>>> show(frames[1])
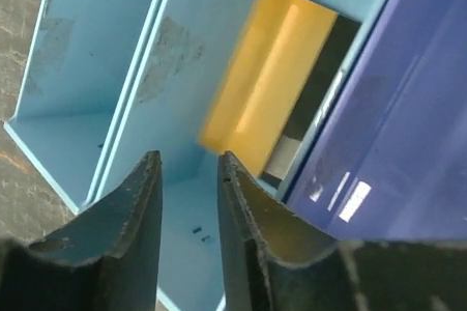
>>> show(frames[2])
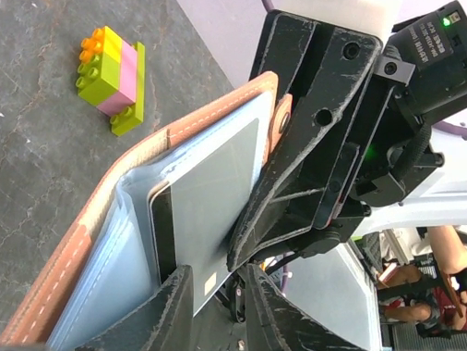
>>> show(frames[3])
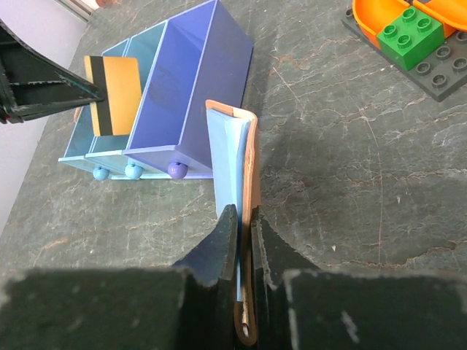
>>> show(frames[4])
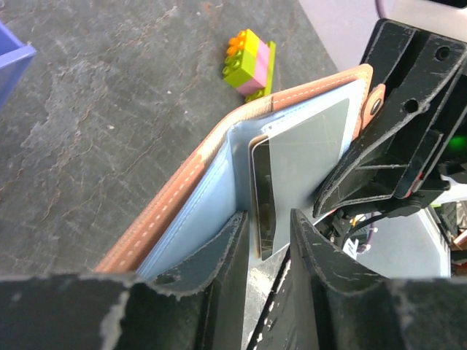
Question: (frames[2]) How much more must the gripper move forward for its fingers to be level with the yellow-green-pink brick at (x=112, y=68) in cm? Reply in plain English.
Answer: The gripper's remaining advance to be level with the yellow-green-pink brick at (x=112, y=68) is 23.9 centimetres.

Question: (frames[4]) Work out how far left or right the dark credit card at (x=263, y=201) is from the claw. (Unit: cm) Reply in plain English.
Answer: The TCP must translate sideways to align with the dark credit card at (x=263, y=201), by 0.2 centimetres to the left.

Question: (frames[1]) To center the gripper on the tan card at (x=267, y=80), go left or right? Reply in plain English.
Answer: To reach the tan card at (x=267, y=80), the hand has to go right.

